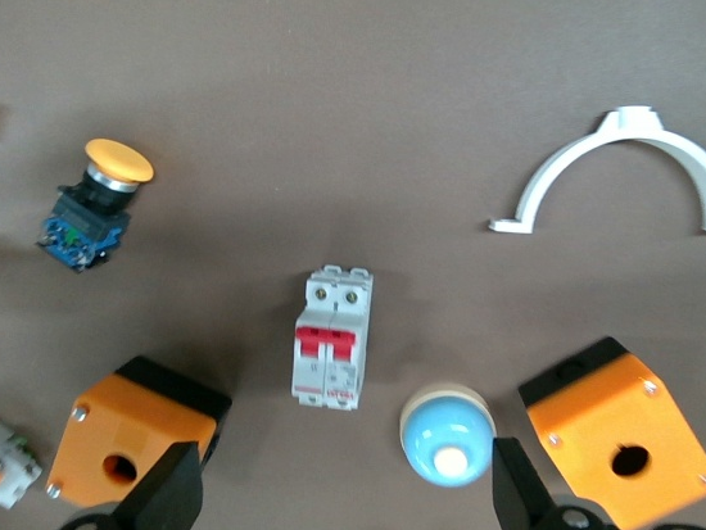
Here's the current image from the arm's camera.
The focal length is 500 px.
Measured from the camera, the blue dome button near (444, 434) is 299 millimeters away.
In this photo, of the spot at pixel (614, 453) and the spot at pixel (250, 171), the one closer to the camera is the spot at pixel (614, 453).
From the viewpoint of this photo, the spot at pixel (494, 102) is 292 millimeters away.
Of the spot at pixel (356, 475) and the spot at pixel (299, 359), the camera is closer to the spot at pixel (299, 359).
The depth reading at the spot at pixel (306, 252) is 326 millimeters.
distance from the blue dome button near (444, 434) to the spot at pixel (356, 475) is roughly 93 millimeters
